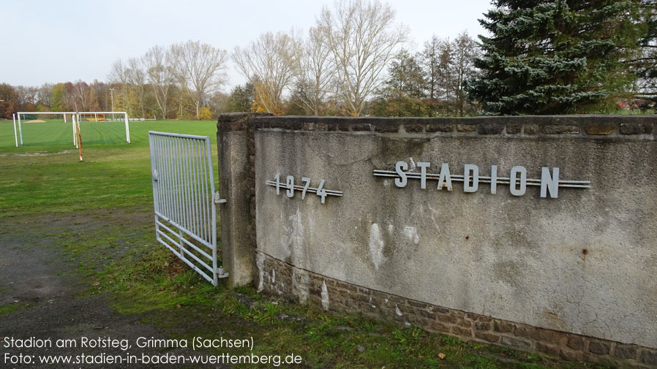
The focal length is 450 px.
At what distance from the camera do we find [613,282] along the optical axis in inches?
136

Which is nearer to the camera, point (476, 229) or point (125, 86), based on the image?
point (476, 229)

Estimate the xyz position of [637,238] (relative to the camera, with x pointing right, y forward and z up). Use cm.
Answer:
(229, 333, -40)

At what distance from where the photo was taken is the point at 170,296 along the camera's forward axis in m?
5.91

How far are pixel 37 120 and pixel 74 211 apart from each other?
4898cm

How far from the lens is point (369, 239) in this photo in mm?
4520

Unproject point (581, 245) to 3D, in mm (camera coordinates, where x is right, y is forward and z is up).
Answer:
(1974, 3512, -474)

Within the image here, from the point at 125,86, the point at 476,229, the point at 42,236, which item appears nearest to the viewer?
the point at 476,229

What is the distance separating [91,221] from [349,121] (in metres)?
7.98

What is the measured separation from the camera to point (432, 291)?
13.8 feet

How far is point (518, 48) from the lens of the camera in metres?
13.4

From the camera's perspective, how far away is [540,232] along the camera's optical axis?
3.64m

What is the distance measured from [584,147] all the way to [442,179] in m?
1.11

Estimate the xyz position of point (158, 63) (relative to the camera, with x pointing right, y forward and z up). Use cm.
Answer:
(-2889, 7638, 2050)

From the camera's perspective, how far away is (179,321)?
5.13 metres

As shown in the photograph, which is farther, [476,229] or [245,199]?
[245,199]

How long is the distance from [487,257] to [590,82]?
10.9m

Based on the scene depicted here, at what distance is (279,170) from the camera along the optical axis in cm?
524

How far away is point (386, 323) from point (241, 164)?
2661 millimetres

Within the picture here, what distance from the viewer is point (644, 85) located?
16.3 m

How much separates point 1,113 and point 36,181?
78751mm

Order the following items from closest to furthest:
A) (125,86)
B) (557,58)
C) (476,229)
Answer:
(476,229) → (557,58) → (125,86)

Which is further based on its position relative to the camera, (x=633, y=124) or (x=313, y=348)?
(x=313, y=348)
